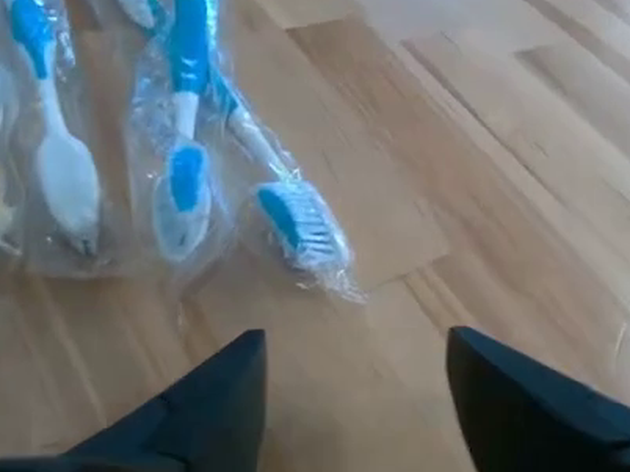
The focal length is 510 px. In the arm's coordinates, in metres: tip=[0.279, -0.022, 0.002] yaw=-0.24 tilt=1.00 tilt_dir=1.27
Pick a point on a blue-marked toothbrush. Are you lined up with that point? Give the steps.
Blue-marked toothbrush: pixel (65, 162)
Where the gripper would land, going straight down: (355, 371)
Error right in the image ≈ -0.074 m
Error up in the image ≈ 0.044 m
Image right, in the arm's axes = (cos(yaw), sin(yaw)) = (cos(-0.24), sin(-0.24)) = (0.971, -0.238)
Image up, in the arm's axes = (-sin(yaw), cos(yaw)) = (0.238, 0.971)
Move = error right × image right + error up × image up = -0.074 × (0.971, -0.238) + 0.044 × (0.238, 0.971) = (-0.061, 0.060) m
New position = tip + move = (0.279, -0.022) + (-0.061, 0.060) = (0.218, 0.038) m
Length of the move = √((-0.061)² + 0.060²) = 0.086 m
Lined up (within 0.02 m)? 0.086 ≥ 0.02, so no
